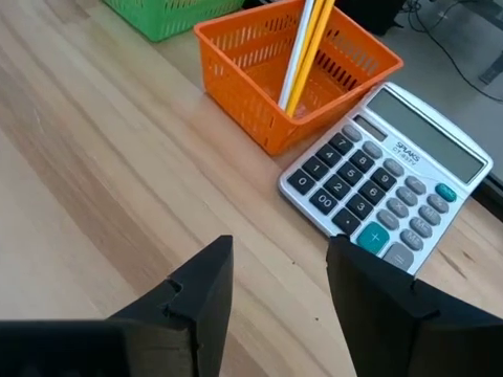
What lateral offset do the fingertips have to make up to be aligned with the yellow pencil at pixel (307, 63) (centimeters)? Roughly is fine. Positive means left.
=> -4
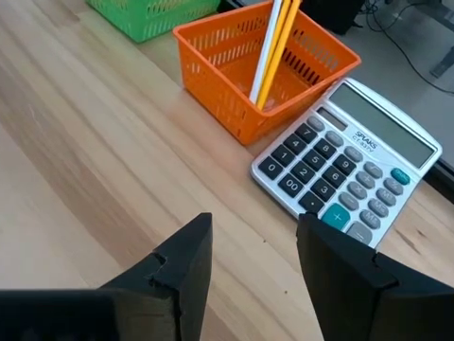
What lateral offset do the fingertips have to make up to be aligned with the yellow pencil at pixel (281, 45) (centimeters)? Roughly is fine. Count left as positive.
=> -4
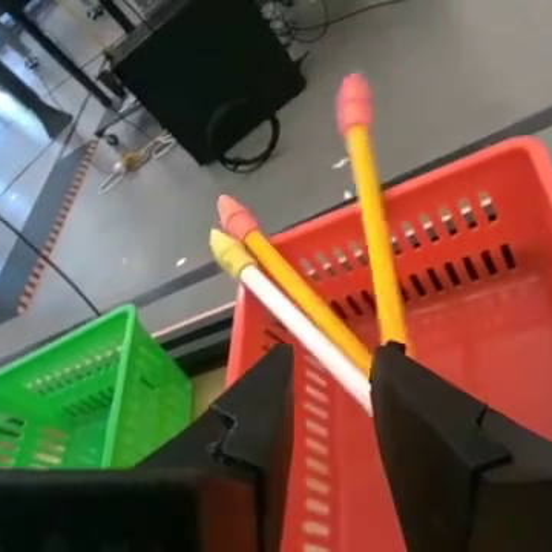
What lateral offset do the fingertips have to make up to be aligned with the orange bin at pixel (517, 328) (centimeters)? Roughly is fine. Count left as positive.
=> -7
